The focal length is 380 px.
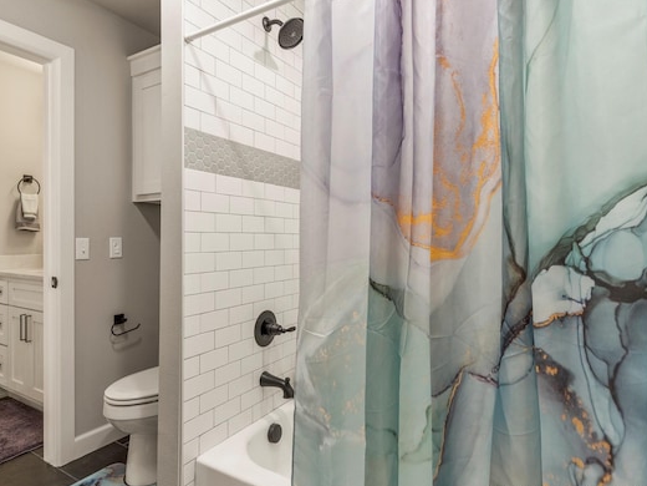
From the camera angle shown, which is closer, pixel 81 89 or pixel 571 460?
pixel 571 460

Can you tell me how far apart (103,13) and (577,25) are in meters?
2.63

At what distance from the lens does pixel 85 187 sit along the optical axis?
86.2 inches

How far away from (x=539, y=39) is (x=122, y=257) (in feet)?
7.94

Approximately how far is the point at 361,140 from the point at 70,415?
226 centimetres

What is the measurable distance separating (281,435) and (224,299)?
701 millimetres

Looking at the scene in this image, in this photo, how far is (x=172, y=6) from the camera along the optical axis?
135 cm

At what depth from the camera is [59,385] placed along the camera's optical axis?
2043 millimetres

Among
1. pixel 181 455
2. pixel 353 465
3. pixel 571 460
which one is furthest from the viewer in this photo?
pixel 181 455

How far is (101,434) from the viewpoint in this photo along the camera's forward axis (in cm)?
225

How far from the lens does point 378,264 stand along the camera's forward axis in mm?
882

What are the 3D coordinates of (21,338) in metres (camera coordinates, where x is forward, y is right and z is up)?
(2.57, -2.08, -0.66)

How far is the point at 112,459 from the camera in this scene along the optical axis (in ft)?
6.95

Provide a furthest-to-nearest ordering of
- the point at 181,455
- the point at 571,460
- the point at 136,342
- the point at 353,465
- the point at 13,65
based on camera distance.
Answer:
the point at 13,65 > the point at 136,342 > the point at 181,455 > the point at 353,465 > the point at 571,460

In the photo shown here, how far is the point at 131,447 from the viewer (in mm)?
1861

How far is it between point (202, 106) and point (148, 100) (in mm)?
1212

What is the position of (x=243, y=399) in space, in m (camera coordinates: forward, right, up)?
(1.59, -0.34, -0.65)

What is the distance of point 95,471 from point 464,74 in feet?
8.10

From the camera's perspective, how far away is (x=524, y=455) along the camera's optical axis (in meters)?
0.76

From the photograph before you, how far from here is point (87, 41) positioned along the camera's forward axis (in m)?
2.21

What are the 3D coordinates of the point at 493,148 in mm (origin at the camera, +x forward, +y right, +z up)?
(768, 337, 187)

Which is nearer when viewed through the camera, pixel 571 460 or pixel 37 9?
pixel 571 460

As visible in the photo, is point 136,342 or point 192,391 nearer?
point 192,391
